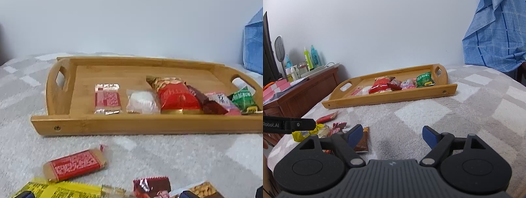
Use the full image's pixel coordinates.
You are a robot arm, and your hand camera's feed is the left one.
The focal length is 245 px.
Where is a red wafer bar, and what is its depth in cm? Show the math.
Location: (75, 165)
Endpoints: (43, 175), (104, 156)
Span in pixels = √((104 − 43)² + (175 − 156)²) = 64 px
Actual span ≈ 6.8 cm
Depth = focal length × actual span / span in pixels = 245 × 6.8 / 64 = 26.0 cm
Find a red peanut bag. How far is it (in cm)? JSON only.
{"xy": [177, 96], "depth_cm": 32.0}
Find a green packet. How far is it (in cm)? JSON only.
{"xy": [245, 98], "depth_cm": 33.5}
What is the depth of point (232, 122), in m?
0.302
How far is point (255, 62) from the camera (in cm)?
64.9
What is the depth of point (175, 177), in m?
0.251
